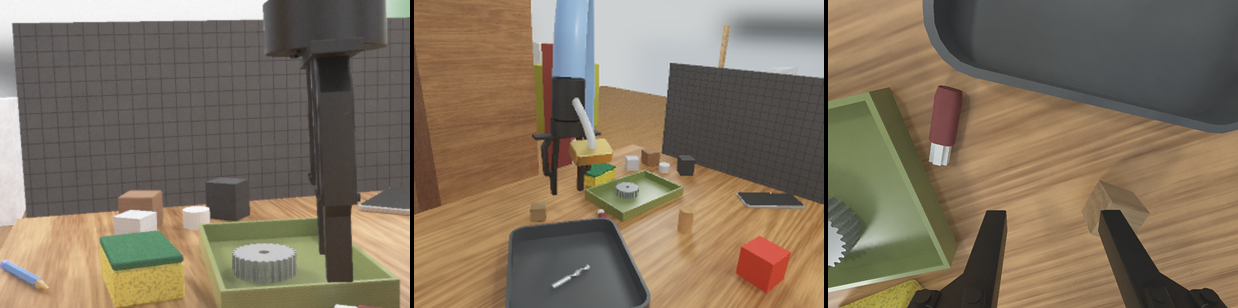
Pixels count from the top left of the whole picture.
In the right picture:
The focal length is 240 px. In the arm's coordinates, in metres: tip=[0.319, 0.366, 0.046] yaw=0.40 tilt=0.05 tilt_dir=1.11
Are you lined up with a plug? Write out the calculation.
Plug: at (945, 123)
Spot straight below the gripper: (1042, 165)
Offset right in the image ≈ -0.062 m
Offset up in the image ≈ 0.035 m
Image right, in the arm's axes = (cos(yaw), sin(yaw)) = (cos(0.40), sin(0.40)) = (0.921, 0.389)
Image up, in the arm's axes = (-sin(yaw), cos(yaw)) = (-0.389, 0.921)
Move = offset right × image right + offset up × image up = -0.062 × (0.921, 0.389) + 0.035 × (-0.389, 0.921) = (-0.071, 0.008) m
Target = tip + move = (0.319, 0.366) + (-0.071, 0.008) = (0.248, 0.374) m
Length of the move = √((-0.071)² + 0.008²) = 0.071 m
Lined up (within 0.02 m)? 0.071 ≥ 0.02, so no
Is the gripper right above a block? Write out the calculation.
Block: at (1113, 201)
Spot straight below the gripper: (1042, 165)
Offset right in the image ≈ 0.043 m
Offset up in the image ≈ -0.013 m
Image right, in the arm's axes = (cos(yaw), sin(yaw)) = (cos(0.40), sin(0.40)) = (0.921, 0.389)
Image up, in the arm's axes = (-sin(yaw), cos(yaw)) = (-0.389, 0.921)
Move = offset right × image right + offset up × image up = 0.043 × (0.921, 0.389) + (-0.013) × (-0.389, 0.921) = (0.045, 0.005) m
Target = tip + move = (0.319, 0.366) + (0.045, 0.005) = (0.364, 0.371) m
Length of the move = √(0.045² + 0.005²) = 0.045 m
Lined up (within 0.02 m)? 0.045 ≥ 0.02, so no
